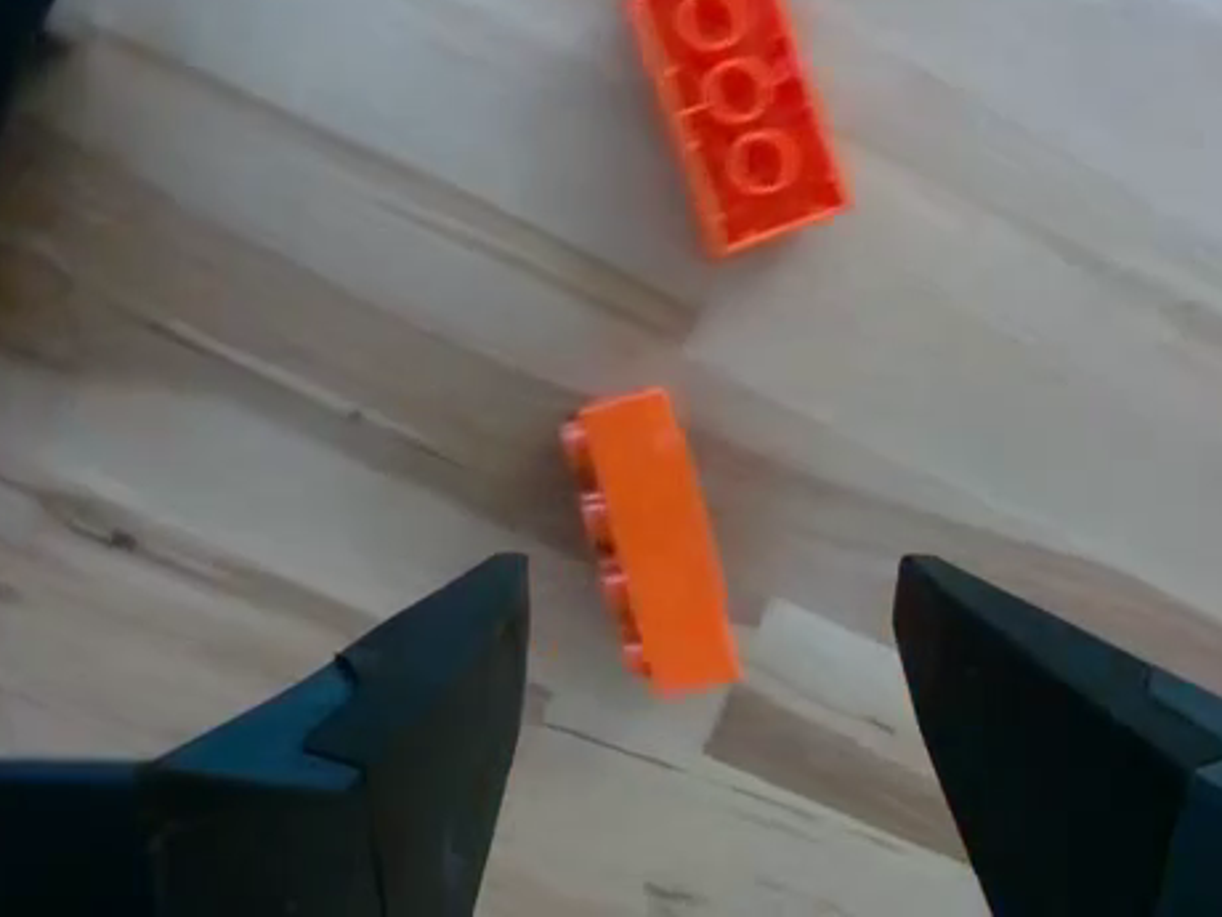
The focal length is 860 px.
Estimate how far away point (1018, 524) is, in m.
0.218
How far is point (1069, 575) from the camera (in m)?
0.221
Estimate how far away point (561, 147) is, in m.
0.197
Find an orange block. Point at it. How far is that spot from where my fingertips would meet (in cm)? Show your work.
Where the fingertips would meet: at (728, 597), depth ≈ 11.0 cm
Orange block: at (622, 437), depth ≈ 17.5 cm
Forward = object depth − fingertip depth = 17.5 − 11.0 = 6.5 cm
Right of the fingertips ≈ -1.5 cm
Down from the fingertips ≈ -2.1 cm
Total distance = √(forward² + right² + down²) = √(6.5² + (-1.5)² + (-2.1)²) = 7.0 cm
